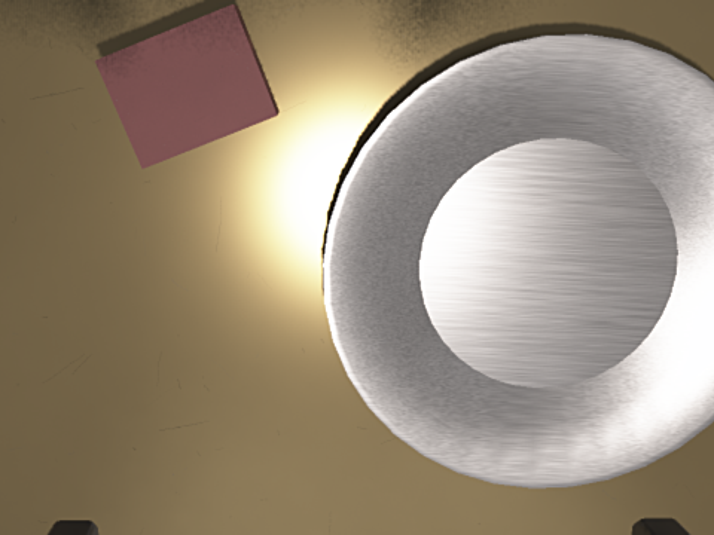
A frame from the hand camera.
Input: Say the depth of the surface at (55, 296). Give it in millimeters.
Output: 405
Input: Please report the distance between the lens and the block at (188, 86). Give it in millimeters.
Output: 362
Input: Where along the depth axis is the plate at (558, 260), counting from the camera in millimeters?
Output: 408
Input: Checking: how far is the surface at (327, 495) from my camera right now in millimeters?
Output: 436
Input: how far apart the plate at (558, 260) and the surface at (255, 391)
Give it in millimeters.
Output: 152
Input: What distance is the surface at (601, 375) from the camera at in millimeters?
Output: 423
